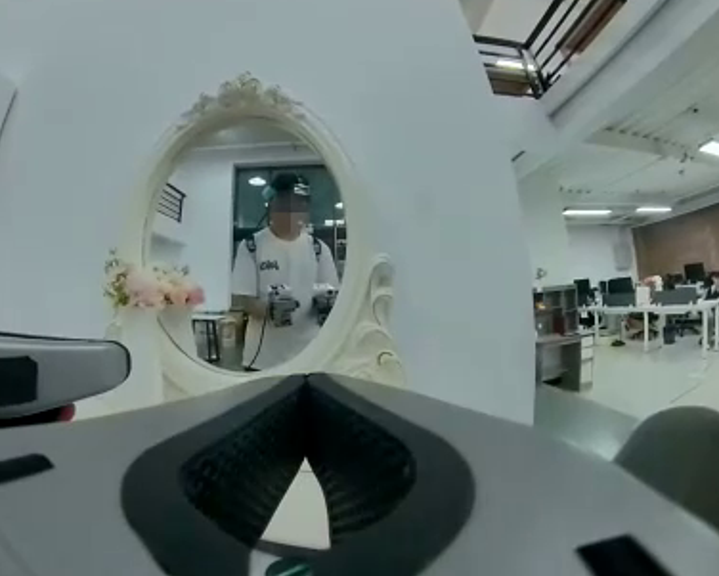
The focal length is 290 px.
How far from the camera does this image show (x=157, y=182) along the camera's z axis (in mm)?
515

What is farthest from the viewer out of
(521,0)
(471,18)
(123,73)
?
(471,18)

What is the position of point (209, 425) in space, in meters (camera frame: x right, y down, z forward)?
(-0.040, 0.040, 0.072)

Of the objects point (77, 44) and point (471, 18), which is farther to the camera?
point (471, 18)

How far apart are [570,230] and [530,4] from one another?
324.1 centimetres

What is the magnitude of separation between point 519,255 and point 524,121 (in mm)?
2750

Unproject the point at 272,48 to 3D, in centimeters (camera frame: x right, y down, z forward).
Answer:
(-20.8, -60.9, 56.0)

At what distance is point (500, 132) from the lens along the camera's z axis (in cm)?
63.9

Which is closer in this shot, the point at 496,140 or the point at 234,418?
the point at 234,418

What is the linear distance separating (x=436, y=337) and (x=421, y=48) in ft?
2.412

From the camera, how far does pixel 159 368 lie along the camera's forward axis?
0.466m

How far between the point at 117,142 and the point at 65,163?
0.199 meters

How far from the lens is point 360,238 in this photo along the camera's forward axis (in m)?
0.553

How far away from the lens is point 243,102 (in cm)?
52.2

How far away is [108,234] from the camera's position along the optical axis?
0.518 m

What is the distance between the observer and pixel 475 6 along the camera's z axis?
2.794 metres

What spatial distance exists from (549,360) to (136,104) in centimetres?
423.5

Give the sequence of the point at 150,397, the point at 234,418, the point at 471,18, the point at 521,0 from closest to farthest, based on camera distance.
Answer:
the point at 234,418 < the point at 150,397 < the point at 521,0 < the point at 471,18

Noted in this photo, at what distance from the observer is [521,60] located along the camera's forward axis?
2568mm

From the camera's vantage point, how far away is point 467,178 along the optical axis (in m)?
0.612

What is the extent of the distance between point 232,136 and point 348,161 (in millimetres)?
287

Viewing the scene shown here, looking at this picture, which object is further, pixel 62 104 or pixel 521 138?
pixel 521 138

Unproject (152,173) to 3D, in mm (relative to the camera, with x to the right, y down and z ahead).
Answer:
(-456, -243, 501)
